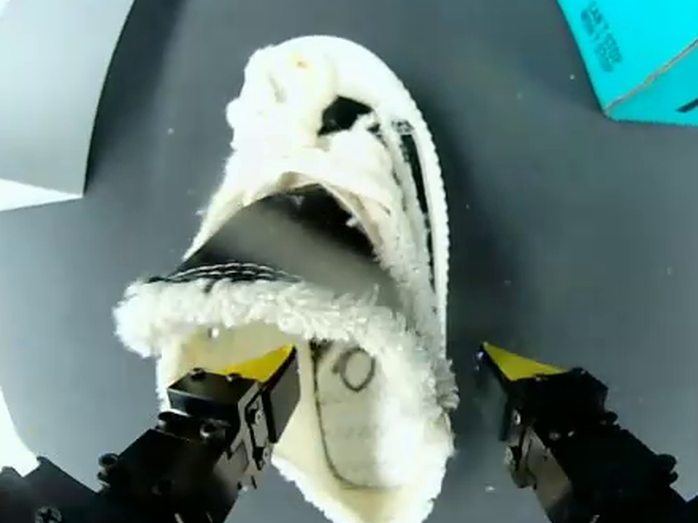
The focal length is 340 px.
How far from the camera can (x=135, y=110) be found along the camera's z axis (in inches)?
8.20

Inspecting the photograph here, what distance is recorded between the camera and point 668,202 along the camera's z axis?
0.14 metres

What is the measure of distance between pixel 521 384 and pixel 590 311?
0.12 metres

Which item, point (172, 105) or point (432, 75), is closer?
point (432, 75)

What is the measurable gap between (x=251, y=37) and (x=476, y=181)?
18.1 centimetres

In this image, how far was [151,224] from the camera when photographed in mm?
206

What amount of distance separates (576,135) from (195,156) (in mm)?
241

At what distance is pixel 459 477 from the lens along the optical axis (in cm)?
17.5

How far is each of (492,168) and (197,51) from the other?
0.735 feet

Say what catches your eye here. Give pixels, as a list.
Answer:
- shoe (335, 268)

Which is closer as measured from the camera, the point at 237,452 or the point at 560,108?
the point at 237,452

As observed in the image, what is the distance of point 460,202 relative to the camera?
0.17 meters

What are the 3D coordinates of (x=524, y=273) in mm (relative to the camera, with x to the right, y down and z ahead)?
(95, 8, 166)

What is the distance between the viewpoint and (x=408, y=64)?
173mm

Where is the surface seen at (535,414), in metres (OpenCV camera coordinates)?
(0.044, 0.039, 0.067)

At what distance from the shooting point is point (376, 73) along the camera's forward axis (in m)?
0.13

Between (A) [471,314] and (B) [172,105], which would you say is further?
(B) [172,105]

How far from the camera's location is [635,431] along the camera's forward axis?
0.498 feet
